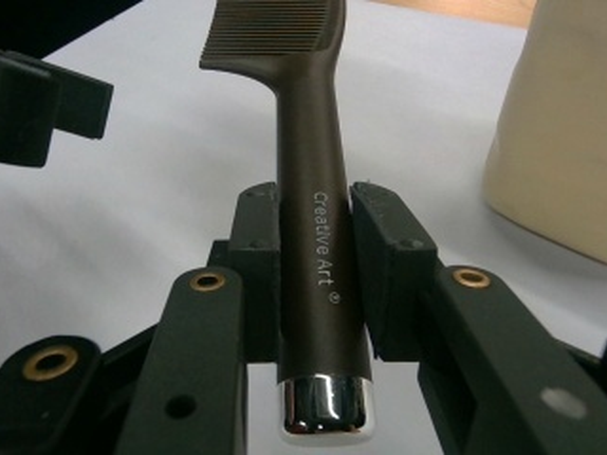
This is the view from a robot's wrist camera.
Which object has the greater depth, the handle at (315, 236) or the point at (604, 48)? point at (604, 48)
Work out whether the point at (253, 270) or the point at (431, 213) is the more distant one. point at (431, 213)
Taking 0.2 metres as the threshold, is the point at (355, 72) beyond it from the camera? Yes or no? Yes
